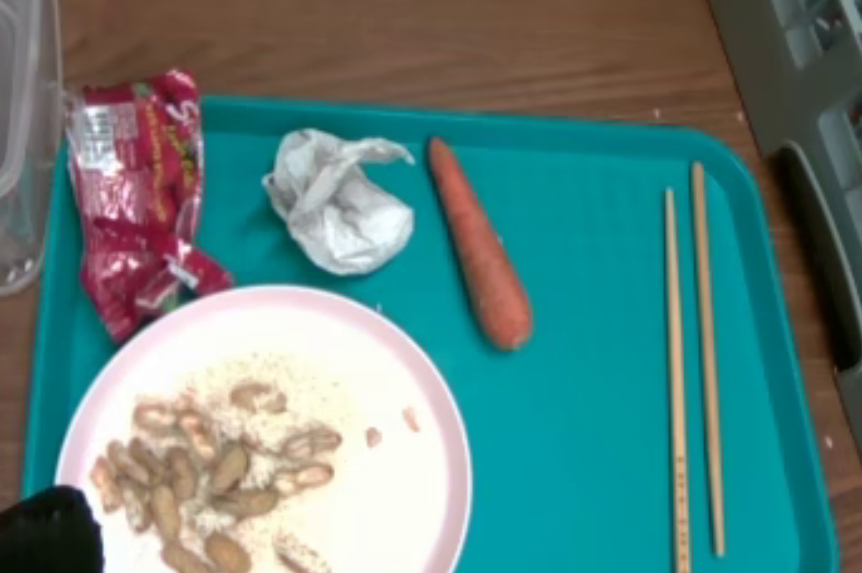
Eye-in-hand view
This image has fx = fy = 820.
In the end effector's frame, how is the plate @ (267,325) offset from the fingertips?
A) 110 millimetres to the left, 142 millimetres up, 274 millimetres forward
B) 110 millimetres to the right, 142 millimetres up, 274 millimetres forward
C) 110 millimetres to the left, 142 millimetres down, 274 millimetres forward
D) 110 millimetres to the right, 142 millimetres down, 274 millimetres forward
C)

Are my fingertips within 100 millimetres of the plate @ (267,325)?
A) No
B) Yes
A)

